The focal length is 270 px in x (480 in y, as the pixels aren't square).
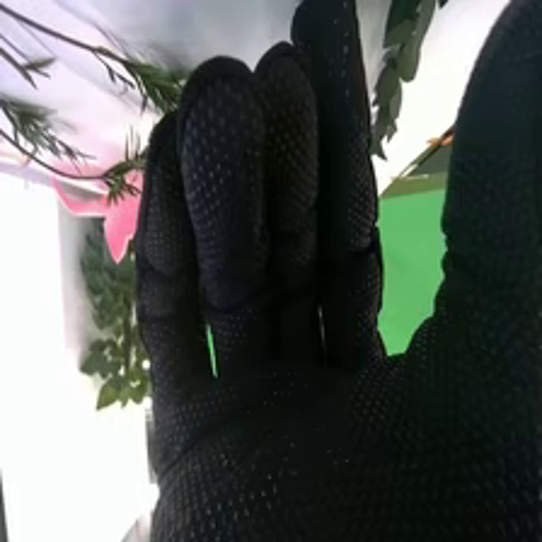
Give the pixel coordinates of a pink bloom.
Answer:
(119,221)

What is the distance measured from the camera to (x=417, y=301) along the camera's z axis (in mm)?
1115

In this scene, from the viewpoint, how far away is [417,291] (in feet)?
3.657
